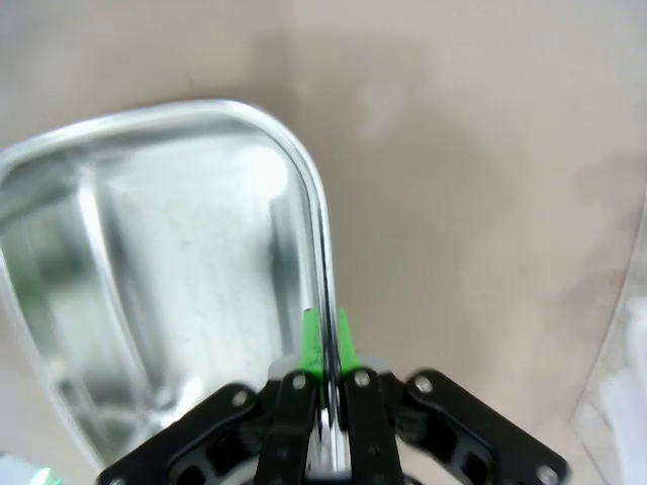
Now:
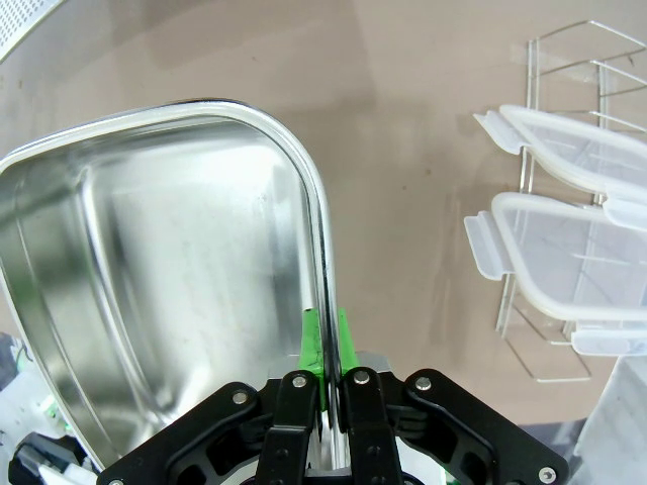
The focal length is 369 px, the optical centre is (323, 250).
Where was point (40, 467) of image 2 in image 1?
out of view
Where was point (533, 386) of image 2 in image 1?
[593, 460]
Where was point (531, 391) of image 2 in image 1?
[590, 464]
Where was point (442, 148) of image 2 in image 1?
[545, 228]
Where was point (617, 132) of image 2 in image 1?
out of view
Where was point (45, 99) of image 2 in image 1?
out of view
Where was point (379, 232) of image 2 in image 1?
[440, 362]
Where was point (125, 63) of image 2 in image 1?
out of view
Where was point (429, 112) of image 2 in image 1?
[530, 169]
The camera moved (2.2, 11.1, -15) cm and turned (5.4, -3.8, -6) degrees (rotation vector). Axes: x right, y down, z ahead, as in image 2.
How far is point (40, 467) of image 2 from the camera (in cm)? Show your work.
Same point in image 1: out of view, so can't triangulate
Estimated depth ~ 66.8 cm
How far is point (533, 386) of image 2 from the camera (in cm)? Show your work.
Same point in image 1: (593, 460)
Lens distortion: too large to triangulate
Estimated depth ~ 37.4 cm
